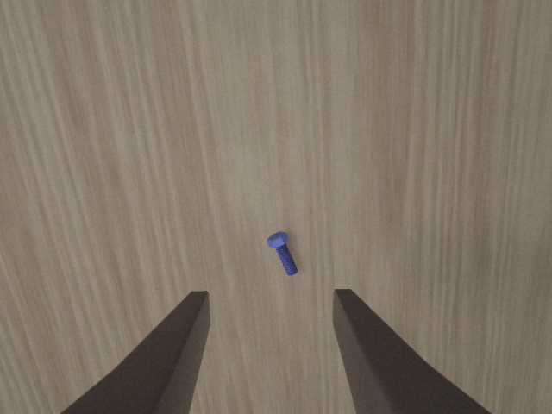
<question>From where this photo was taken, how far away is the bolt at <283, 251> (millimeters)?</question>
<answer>I'd say 279 mm.</answer>
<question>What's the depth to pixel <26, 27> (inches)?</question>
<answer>About 9.7 in.</answer>
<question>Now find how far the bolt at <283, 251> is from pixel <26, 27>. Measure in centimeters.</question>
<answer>Best guess: 25.0 cm.</answer>
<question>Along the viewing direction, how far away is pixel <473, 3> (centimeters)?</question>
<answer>Looks like 24.0 cm.</answer>
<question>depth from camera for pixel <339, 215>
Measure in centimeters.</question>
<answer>Roughly 28.3 cm.</answer>
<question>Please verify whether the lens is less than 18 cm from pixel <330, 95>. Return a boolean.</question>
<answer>False</answer>
